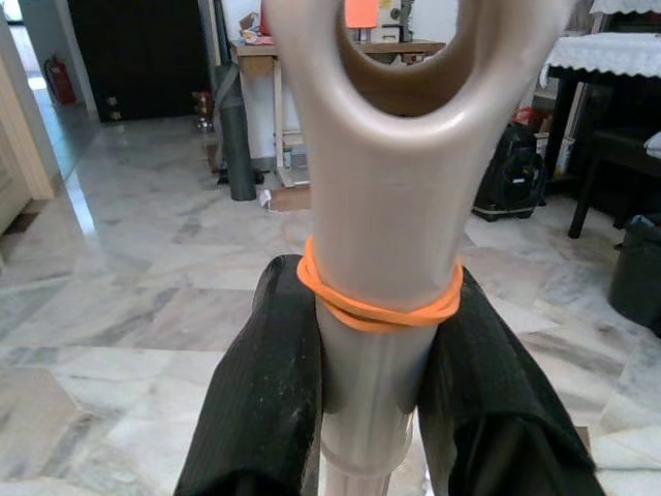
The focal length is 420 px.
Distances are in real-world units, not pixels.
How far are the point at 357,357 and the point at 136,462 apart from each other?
1.06 m

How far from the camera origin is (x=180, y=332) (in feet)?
4.18

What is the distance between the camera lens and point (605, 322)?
1338 mm

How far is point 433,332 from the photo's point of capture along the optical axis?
0.07m

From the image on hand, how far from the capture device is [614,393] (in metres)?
1.09

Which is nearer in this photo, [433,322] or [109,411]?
[433,322]

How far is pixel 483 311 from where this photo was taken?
0.271 ft

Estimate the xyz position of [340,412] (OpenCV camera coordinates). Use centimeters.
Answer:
(0.1, 3.2, 8.2)

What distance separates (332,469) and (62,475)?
1.07 meters

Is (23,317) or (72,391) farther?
(23,317)

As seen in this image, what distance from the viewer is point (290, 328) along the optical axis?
0.07 meters

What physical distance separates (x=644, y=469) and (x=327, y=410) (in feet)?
3.82

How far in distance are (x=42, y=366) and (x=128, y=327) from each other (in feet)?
0.77

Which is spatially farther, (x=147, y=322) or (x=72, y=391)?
(x=147, y=322)

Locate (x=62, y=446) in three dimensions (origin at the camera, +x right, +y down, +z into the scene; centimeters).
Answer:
(-61.0, 45.1, 94.9)

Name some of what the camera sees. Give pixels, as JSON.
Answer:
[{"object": "orange rubber band", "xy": [378, 306]}]

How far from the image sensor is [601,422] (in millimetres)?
1016

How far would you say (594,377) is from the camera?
3.733ft
